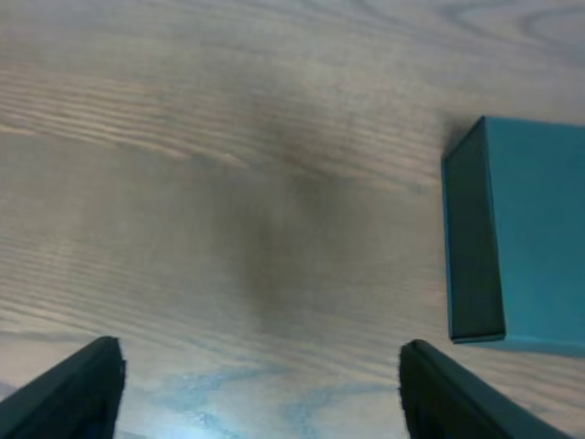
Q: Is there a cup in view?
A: No, there is no cup in view.
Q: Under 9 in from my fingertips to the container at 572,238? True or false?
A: False.
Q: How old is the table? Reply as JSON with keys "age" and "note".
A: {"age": null, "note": "The photo can't show how old the table is."}
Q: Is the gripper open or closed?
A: Open, with fingers apart
